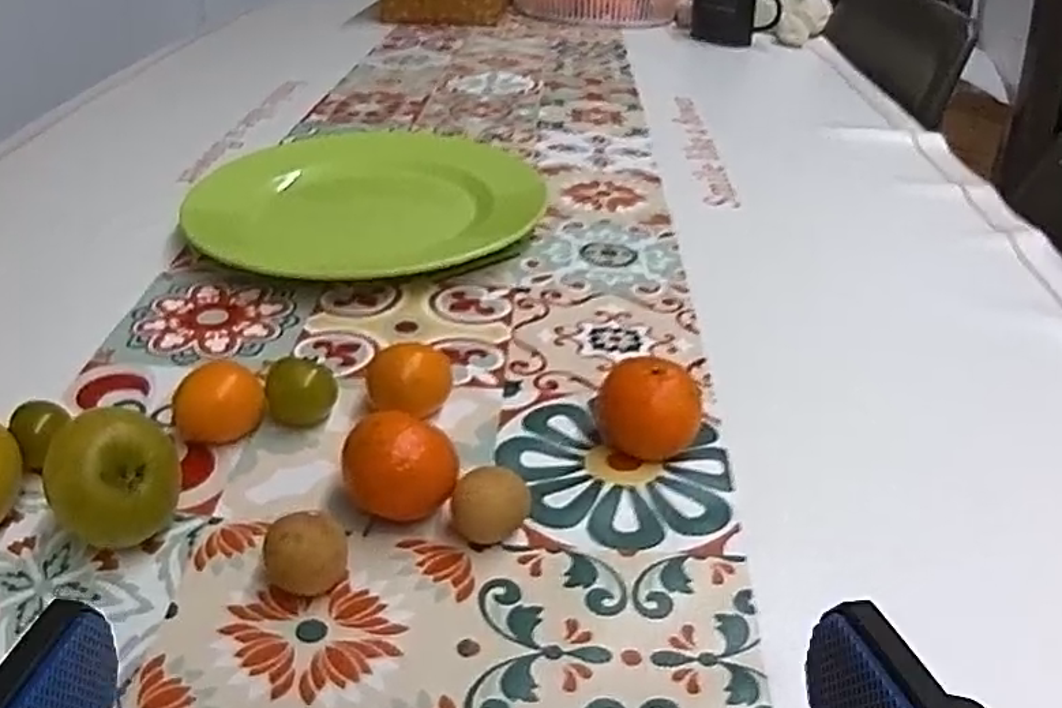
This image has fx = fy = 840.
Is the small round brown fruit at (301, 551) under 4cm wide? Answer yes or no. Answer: Yes
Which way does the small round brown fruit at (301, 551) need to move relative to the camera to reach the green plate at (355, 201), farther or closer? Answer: farther
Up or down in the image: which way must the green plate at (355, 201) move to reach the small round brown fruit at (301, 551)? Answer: down
